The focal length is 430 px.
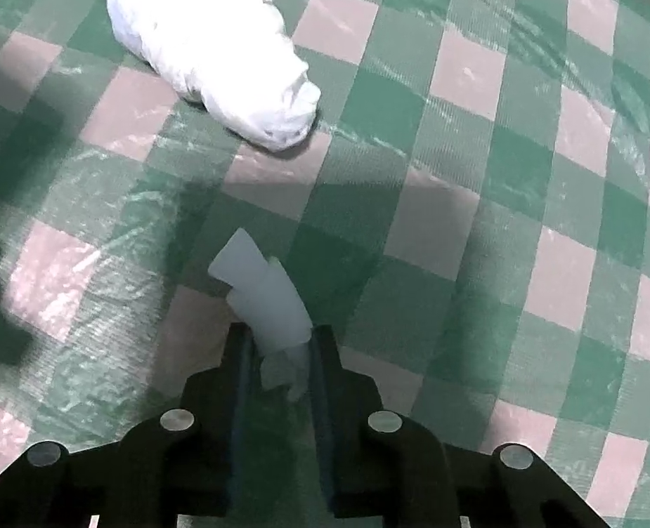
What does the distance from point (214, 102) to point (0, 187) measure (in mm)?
92

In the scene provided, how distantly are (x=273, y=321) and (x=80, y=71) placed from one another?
0.125 m

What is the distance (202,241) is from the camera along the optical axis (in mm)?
141

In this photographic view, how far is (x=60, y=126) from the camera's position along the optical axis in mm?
138

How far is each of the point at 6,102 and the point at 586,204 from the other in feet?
0.808

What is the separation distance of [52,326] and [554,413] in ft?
0.609

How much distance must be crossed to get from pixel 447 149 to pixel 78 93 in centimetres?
14.6

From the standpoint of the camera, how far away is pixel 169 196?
0.466ft

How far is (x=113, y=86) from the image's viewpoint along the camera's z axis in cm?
14.4

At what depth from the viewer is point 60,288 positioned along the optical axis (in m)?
0.130

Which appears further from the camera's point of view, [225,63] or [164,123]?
[164,123]

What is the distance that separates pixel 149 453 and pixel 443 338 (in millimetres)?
107

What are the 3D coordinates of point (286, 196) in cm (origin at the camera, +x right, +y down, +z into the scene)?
(-1.3, -2.3, 14.8)

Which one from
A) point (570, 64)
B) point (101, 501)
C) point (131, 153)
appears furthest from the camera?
point (570, 64)

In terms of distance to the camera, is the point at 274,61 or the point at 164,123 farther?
the point at 164,123

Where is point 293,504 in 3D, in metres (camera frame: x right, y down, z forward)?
(-0.008, 0.078, 0.125)

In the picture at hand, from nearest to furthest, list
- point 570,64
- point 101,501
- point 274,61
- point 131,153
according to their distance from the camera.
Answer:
1. point 101,501
2. point 274,61
3. point 131,153
4. point 570,64

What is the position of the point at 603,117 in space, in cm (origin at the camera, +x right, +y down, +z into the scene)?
(13.3, -6.5, 16.5)

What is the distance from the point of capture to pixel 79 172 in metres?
0.137

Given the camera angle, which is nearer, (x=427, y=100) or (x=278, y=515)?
(x=278, y=515)

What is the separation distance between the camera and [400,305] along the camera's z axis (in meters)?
0.146

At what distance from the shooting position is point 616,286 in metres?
0.155

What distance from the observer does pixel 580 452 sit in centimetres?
14.0
